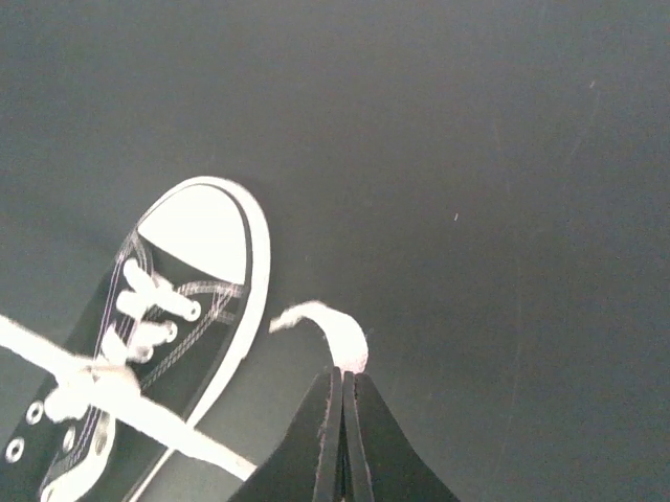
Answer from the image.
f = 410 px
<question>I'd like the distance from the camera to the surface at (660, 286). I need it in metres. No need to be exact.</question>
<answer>It's 0.26 metres away.</answer>
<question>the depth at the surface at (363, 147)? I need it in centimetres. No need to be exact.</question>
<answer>Close to 29 centimetres.</answer>
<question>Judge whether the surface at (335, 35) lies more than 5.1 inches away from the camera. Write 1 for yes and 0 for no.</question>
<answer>1</answer>
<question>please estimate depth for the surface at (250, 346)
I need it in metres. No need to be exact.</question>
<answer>Looks like 0.25 metres.</answer>
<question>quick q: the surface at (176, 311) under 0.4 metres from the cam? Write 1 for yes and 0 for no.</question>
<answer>1</answer>
